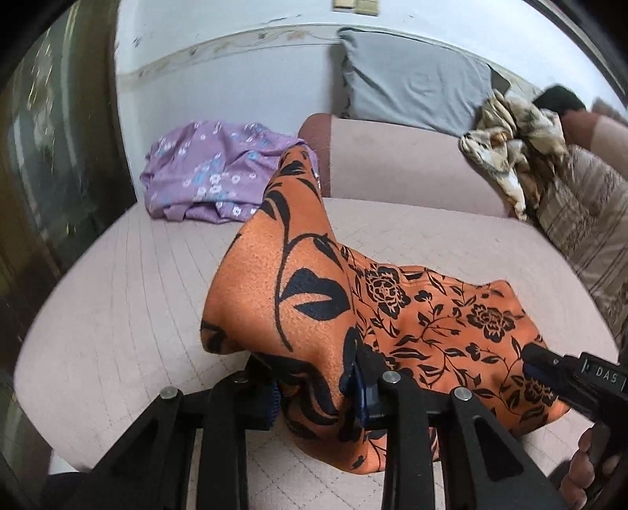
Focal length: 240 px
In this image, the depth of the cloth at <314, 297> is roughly 8 centimeters.
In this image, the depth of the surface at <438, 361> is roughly 21 centimeters.
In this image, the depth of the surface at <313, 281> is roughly 8 centimeters.
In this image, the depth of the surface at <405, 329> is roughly 26 centimeters.
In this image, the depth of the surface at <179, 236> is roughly 45 centimeters.
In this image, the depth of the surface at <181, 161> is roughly 61 centimeters.
